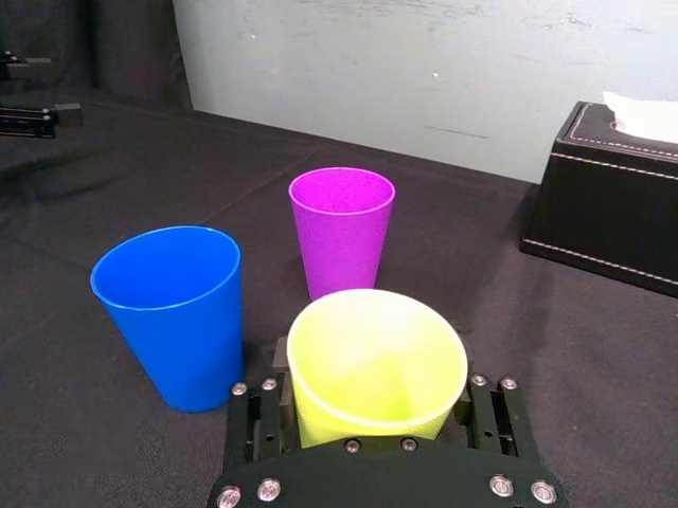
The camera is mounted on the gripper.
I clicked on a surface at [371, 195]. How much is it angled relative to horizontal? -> Around 80°.
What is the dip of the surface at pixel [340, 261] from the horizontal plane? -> Around 83°.
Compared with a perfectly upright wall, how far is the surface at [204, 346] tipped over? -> Around 8°.
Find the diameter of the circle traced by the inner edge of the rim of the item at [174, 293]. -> Around 2.4 inches.
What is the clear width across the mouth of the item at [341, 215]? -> Around 2.3 inches.
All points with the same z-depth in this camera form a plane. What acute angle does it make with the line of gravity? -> Around 35°.
